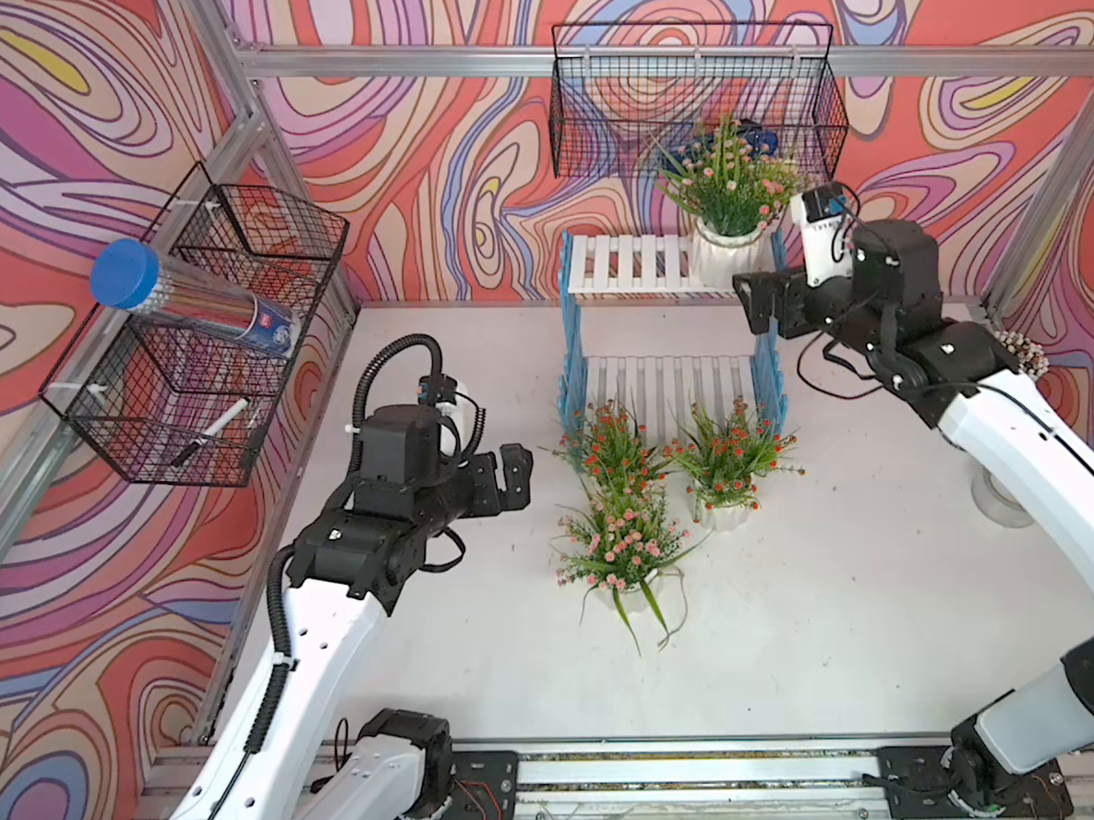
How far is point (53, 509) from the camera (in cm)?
64.4
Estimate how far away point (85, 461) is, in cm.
68.4
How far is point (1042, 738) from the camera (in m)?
0.577
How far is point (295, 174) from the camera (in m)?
1.030
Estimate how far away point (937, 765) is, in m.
0.755
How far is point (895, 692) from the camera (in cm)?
82.2
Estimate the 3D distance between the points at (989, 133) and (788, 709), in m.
0.864
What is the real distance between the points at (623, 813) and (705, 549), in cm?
32.2
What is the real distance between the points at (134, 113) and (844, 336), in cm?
79.9
